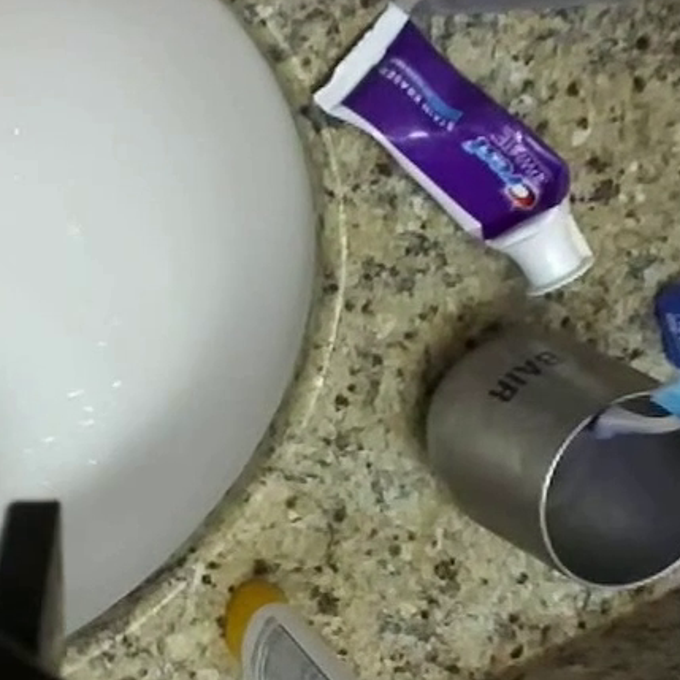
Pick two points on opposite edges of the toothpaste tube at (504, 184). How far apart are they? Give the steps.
Real span ≈ 14.1 cm
Endpoints: (352, 51), (590, 260)
Apparent span = √((590 - 352)² + (260 - 51)²) = 317 px
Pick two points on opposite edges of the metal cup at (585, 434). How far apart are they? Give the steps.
Real span ≈ 7.9 cm
Endpoints: (520, 546), (626, 365)
Apparent span = √((626 - 520)² + (546 - 365)²) = 210 px
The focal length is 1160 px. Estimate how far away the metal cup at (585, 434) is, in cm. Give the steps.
Distance from the camera = focal length · real span / apparent span = 1160 · 7.9 / 210 = 43.6 cm
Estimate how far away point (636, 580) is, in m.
0.443
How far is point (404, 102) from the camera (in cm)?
46.7
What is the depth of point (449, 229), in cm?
50.6
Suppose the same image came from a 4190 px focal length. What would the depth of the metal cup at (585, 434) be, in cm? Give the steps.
Distance from the camera = focal length · real span / apparent span = 4190 · 7.9 / 210 = 157.6 cm
